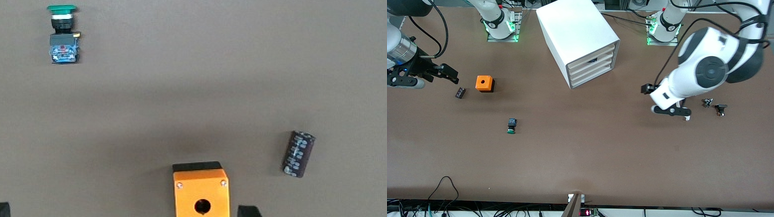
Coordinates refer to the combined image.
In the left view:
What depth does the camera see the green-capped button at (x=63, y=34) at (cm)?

51.9cm

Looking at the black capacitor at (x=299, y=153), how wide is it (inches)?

1.3in

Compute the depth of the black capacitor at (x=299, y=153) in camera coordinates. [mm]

550mm

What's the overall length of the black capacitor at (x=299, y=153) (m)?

0.065m

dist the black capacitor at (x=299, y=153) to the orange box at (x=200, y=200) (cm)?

15.7cm

